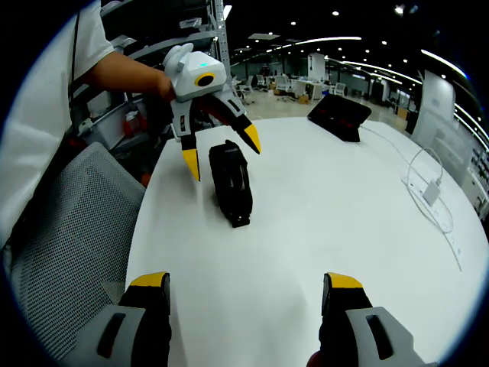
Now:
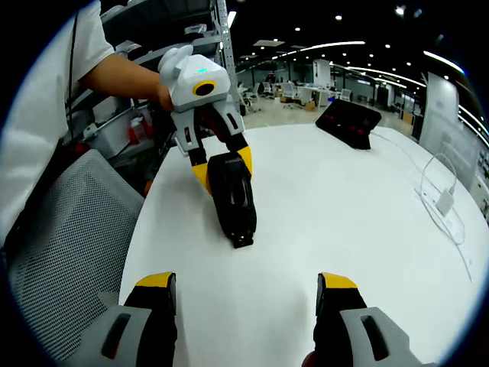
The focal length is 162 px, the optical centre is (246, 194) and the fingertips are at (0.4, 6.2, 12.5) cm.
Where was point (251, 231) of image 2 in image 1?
[248, 212]
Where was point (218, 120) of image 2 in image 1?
[219, 106]
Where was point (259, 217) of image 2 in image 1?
[255, 200]
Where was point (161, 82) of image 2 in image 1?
[164, 76]
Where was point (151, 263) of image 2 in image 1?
[153, 251]
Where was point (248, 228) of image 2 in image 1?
[245, 209]
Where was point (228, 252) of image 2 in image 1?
[226, 233]
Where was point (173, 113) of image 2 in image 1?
[173, 103]
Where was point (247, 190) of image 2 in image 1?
[244, 175]
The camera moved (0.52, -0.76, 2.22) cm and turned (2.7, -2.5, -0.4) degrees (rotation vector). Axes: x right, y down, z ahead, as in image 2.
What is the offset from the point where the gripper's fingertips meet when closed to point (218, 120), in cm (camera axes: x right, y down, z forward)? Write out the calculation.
In image 1: (219, 106)
Lens distortion: too large to triangulate
Depth ~ 21.2 cm
Right of the camera ~ -4.0 cm
Down from the camera ~ -10.5 cm
Offset = (right, down, depth) - fingertips = (-4.0, -10.5, 21.2) - (0.4, 6.2, 12.5) = (-4.4, -16.7, 8.7) cm
Between the fingers? no
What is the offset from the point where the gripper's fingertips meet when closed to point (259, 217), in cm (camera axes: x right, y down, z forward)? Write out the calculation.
In image 1: (255, 200)
Lens distortion: small
Without the rotation = (255, 200) rotated by (-2.7, 2.5, 0.4) degrees = (262, 208)
Parallax in y = 208 - 217 = -9 px, too small to triangulate
Depth ~ 21.7 cm
Right of the camera = (x - centre x) * depth / focal length = (259 - 246) * 21.7 / 162 = 1.7 cm
Down from the camera = (y - centre y) * depth / focal length = (217 - 194) * 21.7 / 162 = 3.1 cm
Offset = (right, down, depth) - fingertips = (1.7, 3.1, 21.7) - (0.4, 6.2, 12.5) = (1.3, -3.1, 9.2) cm
Between the fingers? no
